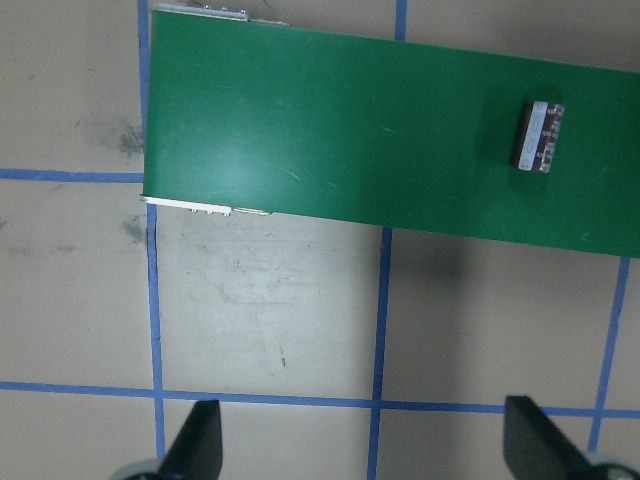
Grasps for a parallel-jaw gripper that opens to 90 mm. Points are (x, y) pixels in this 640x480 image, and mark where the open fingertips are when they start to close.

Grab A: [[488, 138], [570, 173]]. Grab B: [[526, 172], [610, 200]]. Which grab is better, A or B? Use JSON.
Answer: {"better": "A", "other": "finger_hits_object"}

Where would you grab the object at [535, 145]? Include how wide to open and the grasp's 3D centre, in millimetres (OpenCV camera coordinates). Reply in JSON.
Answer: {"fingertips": [[506, 134], [562, 142]], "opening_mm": 47, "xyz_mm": [172, -83, 380]}

